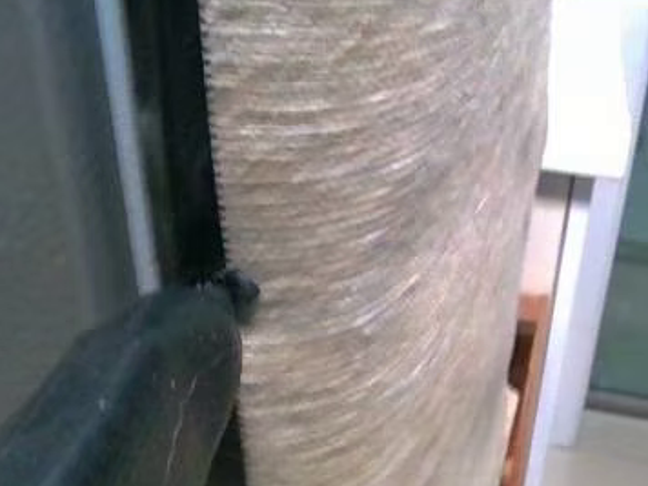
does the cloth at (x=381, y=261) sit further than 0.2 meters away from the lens no
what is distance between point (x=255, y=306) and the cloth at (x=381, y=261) about 0.021 meters
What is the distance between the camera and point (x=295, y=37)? about 0.098 meters
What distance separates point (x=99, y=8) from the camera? about 0.099 meters
